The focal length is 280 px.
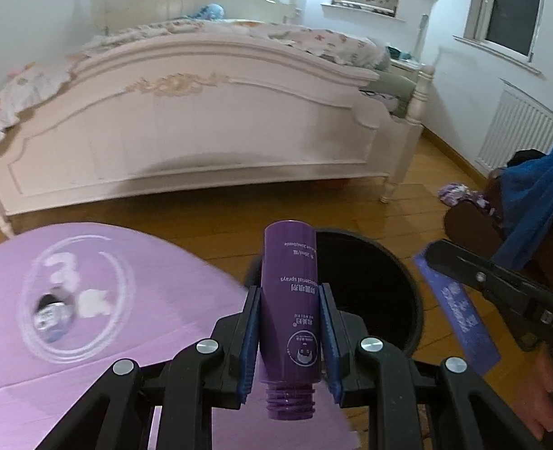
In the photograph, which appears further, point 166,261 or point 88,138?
point 88,138

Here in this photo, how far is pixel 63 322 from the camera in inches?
7.81

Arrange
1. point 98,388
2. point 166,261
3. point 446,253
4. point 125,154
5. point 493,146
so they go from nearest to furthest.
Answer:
point 98,388, point 446,253, point 166,261, point 125,154, point 493,146

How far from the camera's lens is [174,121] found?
0.824 m

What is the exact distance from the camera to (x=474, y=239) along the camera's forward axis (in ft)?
3.182

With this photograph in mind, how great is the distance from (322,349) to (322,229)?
38.2 centimetres

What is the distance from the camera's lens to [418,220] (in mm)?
1251

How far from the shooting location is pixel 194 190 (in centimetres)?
124.4

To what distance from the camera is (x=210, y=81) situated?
0.762m

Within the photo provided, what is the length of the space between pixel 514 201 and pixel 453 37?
67.36 inches

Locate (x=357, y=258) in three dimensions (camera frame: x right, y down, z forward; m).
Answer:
(0.146, 0.061, 0.487)

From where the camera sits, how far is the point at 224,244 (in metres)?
1.029

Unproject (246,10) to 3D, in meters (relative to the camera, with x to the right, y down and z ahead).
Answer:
(-0.316, -2.056, 2.086)

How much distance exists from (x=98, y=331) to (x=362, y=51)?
3.627 feet

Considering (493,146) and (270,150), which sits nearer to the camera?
(270,150)

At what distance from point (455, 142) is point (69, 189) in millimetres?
2404

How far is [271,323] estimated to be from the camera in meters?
0.099

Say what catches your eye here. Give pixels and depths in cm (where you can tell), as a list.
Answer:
- purple mat (25, 330)
- bed (188, 122): 83.9 cm
